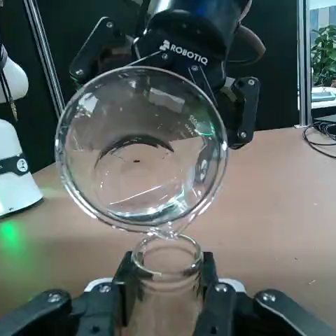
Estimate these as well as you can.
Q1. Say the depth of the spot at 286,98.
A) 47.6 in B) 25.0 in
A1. A

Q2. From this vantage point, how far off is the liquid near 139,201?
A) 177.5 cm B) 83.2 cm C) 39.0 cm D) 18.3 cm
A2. D

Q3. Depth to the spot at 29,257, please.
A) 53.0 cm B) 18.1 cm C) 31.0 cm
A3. A

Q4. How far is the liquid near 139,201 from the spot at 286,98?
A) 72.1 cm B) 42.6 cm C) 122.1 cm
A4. C

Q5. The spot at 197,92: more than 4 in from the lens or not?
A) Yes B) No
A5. A

